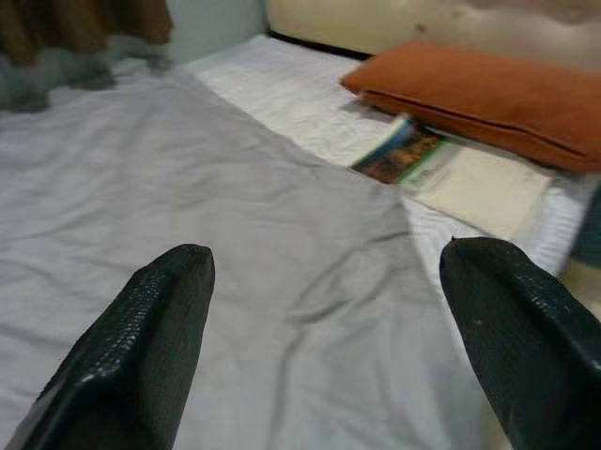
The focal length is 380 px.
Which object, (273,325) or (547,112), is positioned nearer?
(273,325)

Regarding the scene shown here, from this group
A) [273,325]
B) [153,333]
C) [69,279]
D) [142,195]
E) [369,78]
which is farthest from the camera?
[369,78]

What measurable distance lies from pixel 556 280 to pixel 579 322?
0.010 m

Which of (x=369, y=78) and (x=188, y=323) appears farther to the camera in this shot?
(x=369, y=78)

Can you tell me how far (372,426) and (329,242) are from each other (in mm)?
224

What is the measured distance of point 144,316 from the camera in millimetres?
65

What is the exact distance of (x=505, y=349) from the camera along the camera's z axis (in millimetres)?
72

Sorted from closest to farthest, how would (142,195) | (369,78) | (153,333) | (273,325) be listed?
(153,333)
(273,325)
(142,195)
(369,78)

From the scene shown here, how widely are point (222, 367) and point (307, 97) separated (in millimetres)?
655

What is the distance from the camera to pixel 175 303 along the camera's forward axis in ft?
0.238

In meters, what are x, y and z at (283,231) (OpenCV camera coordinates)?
(-0.025, 0.008, 0.483)

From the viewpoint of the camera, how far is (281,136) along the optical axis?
0.689 metres

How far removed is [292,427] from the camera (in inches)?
10.50

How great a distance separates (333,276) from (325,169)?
0.250 meters

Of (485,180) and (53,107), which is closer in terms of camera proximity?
(485,180)

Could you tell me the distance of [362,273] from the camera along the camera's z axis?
1.295 ft

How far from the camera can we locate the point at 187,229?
500 mm

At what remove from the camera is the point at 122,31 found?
2.801ft

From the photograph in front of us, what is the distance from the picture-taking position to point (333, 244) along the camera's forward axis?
45.1cm

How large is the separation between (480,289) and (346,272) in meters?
0.315

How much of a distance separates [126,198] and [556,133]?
63.6 centimetres

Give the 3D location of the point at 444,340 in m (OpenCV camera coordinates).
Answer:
(0.130, 0.107, 0.349)

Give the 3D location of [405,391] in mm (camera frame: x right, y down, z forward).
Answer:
(82, 134, 304)
